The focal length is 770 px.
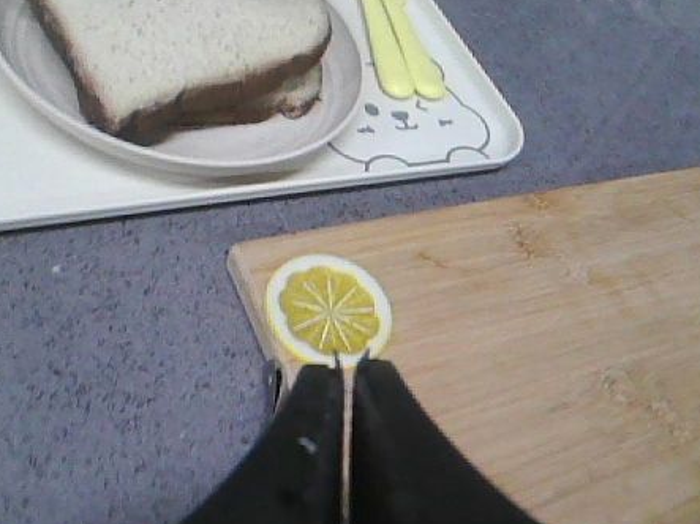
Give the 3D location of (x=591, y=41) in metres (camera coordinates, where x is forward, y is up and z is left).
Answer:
(0.600, 0.171, -0.188)

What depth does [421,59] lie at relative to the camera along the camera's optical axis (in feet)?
1.635

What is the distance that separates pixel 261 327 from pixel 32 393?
0.305ft

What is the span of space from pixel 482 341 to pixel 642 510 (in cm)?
9.5

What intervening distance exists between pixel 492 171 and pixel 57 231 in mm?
250

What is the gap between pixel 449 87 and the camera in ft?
1.631

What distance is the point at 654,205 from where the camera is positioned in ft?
1.527

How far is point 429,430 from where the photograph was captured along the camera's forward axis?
97 millimetres

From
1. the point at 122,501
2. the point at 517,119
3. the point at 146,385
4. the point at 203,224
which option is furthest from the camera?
the point at 517,119

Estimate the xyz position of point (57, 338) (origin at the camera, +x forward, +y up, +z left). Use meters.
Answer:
(0.316, -0.031, 0.118)

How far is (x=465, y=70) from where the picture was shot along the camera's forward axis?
1.664 ft

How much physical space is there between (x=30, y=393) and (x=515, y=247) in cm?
24.1

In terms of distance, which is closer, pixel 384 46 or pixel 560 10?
pixel 384 46

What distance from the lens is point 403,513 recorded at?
0.076m

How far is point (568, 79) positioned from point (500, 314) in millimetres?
254

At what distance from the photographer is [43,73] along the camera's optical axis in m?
0.389

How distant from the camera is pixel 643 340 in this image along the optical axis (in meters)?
0.394

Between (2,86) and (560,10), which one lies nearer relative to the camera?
(2,86)

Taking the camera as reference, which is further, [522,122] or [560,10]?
[560,10]

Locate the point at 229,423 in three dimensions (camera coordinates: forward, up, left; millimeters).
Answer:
(316, -65, 49)

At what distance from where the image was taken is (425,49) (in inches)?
20.18

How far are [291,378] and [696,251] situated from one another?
0.869 ft

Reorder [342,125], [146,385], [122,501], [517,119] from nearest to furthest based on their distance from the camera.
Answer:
[122,501] → [146,385] → [342,125] → [517,119]
